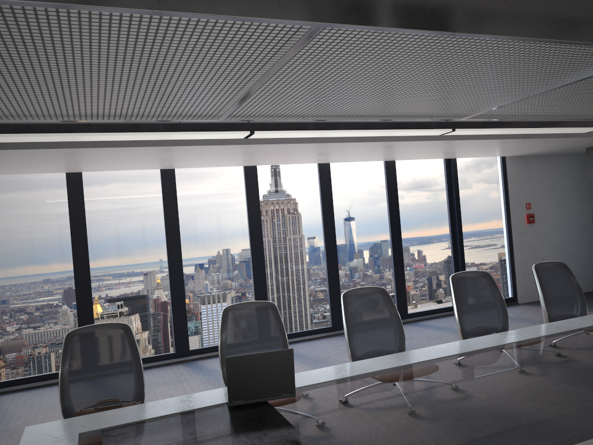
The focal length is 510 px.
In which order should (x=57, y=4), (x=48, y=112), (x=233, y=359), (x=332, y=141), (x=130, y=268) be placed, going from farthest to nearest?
(x=130, y=268), (x=332, y=141), (x=233, y=359), (x=48, y=112), (x=57, y=4)

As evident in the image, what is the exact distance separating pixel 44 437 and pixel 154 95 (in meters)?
1.75

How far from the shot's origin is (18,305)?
616 cm

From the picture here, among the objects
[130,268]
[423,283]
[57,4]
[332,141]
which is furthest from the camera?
[423,283]

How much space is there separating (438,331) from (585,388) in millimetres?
4836

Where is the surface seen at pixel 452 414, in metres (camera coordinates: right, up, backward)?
(0.73, -0.90, -2.40)

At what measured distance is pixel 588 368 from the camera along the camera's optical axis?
2.89m

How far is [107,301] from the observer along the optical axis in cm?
653

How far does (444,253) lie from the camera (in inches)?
333

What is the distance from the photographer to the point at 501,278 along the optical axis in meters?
8.79

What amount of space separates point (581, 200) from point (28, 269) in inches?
361

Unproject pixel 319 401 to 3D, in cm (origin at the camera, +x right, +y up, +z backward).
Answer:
(12, -95, -273)

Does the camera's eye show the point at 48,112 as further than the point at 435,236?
No

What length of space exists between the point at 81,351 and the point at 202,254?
3.89m

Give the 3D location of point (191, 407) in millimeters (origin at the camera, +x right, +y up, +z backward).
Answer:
(-568, -1003, -2791)

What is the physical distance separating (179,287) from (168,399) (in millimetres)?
3984

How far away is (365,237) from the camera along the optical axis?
792 cm

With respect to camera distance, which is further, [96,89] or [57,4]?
[96,89]

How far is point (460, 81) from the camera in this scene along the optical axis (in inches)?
97.5

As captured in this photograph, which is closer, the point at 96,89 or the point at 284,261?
the point at 96,89

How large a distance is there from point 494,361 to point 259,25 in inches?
99.8

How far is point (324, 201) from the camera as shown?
7.67 m

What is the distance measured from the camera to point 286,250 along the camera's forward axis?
744 cm
